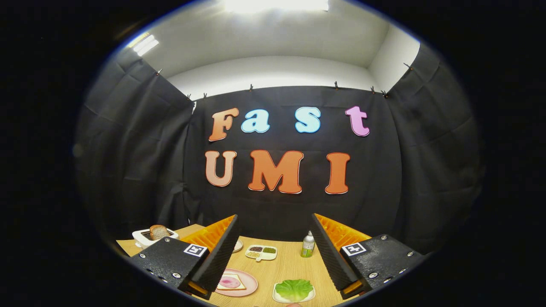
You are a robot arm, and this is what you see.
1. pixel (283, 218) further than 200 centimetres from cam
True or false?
False.
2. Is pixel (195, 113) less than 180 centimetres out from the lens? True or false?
True.
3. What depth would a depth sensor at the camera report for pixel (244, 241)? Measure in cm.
69.5 centimetres.
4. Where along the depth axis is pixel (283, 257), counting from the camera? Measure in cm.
52.6 centimetres.
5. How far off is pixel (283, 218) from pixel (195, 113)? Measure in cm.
146.8 centimetres.
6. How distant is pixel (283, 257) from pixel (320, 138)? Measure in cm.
86.5 centimetres.
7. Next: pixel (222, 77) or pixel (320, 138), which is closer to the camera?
Pixel (320, 138).
